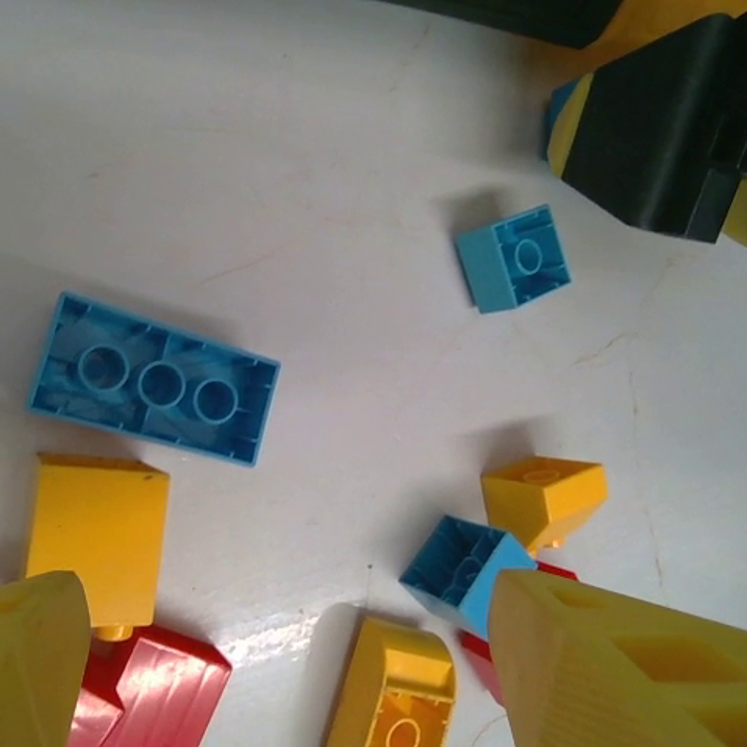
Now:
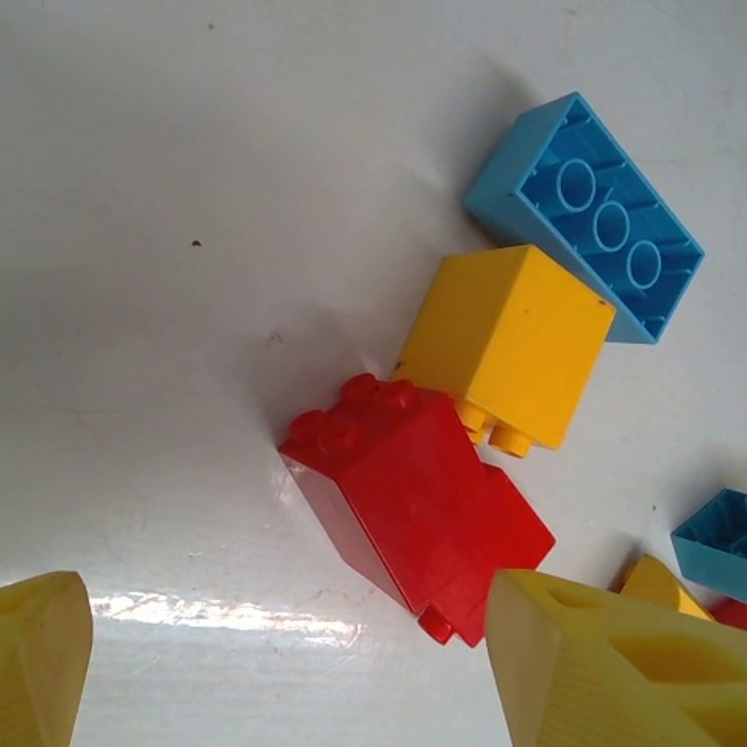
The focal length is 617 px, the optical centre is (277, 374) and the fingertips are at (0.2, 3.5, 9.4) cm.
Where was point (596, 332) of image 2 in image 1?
[152, 505]
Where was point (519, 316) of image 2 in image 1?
[53, 533]
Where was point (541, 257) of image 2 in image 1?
[56, 472]
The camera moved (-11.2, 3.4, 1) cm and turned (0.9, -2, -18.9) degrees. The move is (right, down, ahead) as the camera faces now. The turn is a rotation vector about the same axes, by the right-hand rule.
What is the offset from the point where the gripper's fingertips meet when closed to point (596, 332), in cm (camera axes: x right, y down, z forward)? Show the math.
Same point in image 1: (152, 505)
Lens distortion: small
Without the rotation = (152, 505) rotated by (-0.9, 2, 18.9) degrees = (137, 470)
Shift in x = 137 − 596 = -459 px
Pixels from centre = 137 − 277 = -140 px
Depth = (focal length × move right − pixels from centre × move ahead) / shift = (617 × (-11.2) − (-140) × 1) / (-459) = (-6910.4 − (-140)) / (-459) = -6770.4 / (-459) = 14.8 cm
Right of the camera = (x − centre x) × depth / focal length = (596 − 277) × 14.8 / 617 = 7.7 cm
Down from the camera = (y − centre y) × depth / focal length = (332 − 374) × 14.8 / 617 = -1.0 cm
Offset = (right, down, depth) − fingertips = (7.7, -1.0, 14.8) − (0.2, 3.5, 9.4) = (7.5, -4.5, 5.4) cm
Is that point where the fingertips would close? no
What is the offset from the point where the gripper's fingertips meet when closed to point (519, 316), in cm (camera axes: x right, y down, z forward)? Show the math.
Same point in image 1: (53, 533)
Lens distortion: small
Without the rotation = (53, 533) rotated by (-0.9, 2, 18.9) degrees = (36, 464)
Shift in x = 36 − 519 = -483 px
Pixels from centre = 36 − 277 = -241 px
Depth = (focal length × move right − pixels from centre × move ahead) / shift = (617 × (-11.2) − (-241) × 1) / (-483) = (-6910.4 − (-241)) / (-483) = -6669.4 / (-483) = 13.8 cm
Right of the camera = (x − centre x) × depth / focal length = (519 − 277) × 13.8 / 617 = 5.4 cm
Down from the camera = (y − centre y) × depth / focal length = (316 − 374) × 13.8 / 617 = -1.3 cm
Offset = (right, down, depth) − fingertips = (5.4, -1.3, 13.8) − (0.2, 3.5, 9.4) = (5.2, -4.8, 4.4) cm
Is that point where the fingertips would close? no
